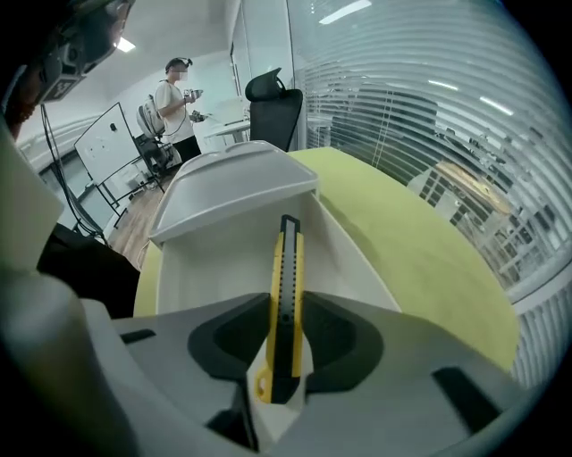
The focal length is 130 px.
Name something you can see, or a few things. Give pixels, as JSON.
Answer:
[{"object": "person", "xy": [175, 95]}, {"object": "open white box", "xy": [214, 241]}]

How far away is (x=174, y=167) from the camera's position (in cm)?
261.8

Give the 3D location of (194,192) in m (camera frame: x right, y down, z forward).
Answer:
(-0.118, -0.045, 0.150)

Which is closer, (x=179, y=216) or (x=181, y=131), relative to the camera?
(x=179, y=216)

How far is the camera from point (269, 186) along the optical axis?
0.14 meters

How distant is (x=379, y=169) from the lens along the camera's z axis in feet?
1.18

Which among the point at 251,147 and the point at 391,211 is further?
the point at 251,147

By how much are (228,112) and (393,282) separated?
1724 mm

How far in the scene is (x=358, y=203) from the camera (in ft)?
0.78

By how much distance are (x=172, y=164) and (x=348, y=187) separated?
387.6 cm

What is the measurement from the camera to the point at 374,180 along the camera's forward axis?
11.67 inches

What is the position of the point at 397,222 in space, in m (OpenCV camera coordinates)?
(0.195, -0.008, 0.199)

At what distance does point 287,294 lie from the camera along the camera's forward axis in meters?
0.10

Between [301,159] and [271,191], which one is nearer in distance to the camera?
[271,191]

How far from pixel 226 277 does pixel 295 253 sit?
97 mm

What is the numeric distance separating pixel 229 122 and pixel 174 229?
159.6 centimetres

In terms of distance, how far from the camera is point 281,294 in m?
0.10

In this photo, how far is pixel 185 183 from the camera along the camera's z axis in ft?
0.57
